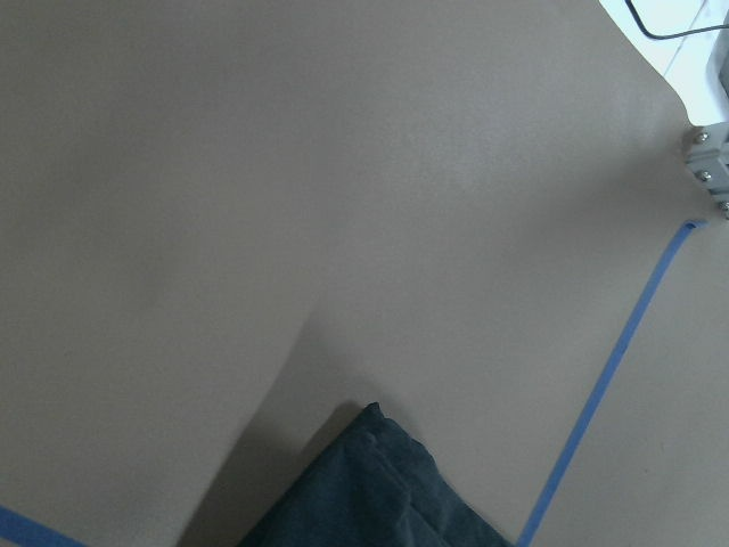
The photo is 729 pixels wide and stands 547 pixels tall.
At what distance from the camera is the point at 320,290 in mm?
256

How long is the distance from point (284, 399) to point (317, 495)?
0.154ft

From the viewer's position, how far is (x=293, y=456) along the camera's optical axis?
251 mm

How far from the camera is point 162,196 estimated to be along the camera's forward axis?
0.226 meters

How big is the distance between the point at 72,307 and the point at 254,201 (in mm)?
87

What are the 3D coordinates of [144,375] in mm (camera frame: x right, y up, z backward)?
(-93, -42, -224)

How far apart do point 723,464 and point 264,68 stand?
1.376 feet

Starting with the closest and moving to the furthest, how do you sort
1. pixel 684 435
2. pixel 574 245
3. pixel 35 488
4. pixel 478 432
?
pixel 35 488
pixel 478 432
pixel 574 245
pixel 684 435

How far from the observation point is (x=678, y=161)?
1.201 feet

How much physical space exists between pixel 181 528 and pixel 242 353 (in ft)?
0.259

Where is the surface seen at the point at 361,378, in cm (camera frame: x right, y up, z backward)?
(-0.2, -5.1, -26.4)

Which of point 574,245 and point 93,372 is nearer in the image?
point 93,372

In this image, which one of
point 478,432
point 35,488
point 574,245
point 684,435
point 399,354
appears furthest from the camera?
point 684,435

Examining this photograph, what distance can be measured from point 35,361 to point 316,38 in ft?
0.615

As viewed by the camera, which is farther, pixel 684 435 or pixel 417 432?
pixel 684 435

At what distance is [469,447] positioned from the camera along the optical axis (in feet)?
0.956

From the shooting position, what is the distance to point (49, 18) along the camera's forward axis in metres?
0.207

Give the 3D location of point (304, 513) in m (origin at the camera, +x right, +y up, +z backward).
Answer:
(-0.028, -0.109, -0.245)

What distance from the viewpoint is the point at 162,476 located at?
0.227 metres

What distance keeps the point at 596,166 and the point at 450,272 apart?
0.424 feet

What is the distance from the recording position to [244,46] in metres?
0.239

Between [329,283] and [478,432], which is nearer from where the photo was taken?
[329,283]

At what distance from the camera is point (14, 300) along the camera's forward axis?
0.668ft
